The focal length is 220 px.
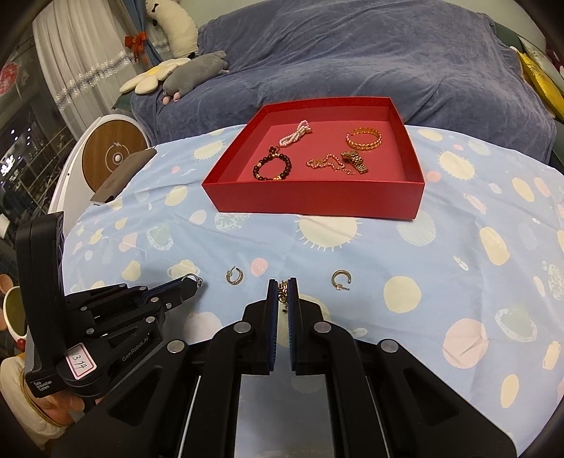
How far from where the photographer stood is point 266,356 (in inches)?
2.66

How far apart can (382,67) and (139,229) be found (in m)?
0.925

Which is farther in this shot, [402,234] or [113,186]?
[113,186]

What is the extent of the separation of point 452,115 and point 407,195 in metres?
0.704

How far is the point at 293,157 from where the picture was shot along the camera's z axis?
31.8cm

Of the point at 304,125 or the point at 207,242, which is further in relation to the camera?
the point at 304,125

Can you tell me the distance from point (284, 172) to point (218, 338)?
250 mm

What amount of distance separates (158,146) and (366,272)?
2.119 ft

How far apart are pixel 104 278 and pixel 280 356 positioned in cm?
30.0

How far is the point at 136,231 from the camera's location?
30.3cm

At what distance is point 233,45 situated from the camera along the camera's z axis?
3.411 ft

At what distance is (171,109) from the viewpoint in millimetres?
942

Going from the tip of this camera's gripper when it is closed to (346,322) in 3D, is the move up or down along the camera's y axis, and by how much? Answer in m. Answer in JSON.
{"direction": "down", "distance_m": 0.039}

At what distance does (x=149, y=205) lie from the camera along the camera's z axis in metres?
0.337

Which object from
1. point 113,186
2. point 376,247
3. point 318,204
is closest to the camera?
point 376,247

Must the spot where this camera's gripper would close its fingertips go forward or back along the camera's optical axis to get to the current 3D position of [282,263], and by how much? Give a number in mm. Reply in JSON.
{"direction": "forward", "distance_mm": 80}

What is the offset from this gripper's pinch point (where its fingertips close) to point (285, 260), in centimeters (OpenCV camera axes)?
(0.2, -0.6, 8.1)

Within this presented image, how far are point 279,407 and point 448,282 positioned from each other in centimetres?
18.0

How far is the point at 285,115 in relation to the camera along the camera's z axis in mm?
380

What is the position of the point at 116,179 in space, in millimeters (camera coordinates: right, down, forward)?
(-451, -134, 453)

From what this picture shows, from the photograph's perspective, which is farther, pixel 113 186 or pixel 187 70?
pixel 187 70

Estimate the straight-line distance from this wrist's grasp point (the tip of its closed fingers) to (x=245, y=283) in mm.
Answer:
86

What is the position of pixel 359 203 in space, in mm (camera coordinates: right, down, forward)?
(76, -25, 203)

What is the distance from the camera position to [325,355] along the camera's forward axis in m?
0.068

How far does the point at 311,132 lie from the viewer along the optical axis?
1.160ft

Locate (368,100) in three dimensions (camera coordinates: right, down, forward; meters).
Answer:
(0.150, -0.225, 0.311)

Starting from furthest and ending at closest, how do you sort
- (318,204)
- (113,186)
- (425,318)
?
(113,186) > (318,204) > (425,318)
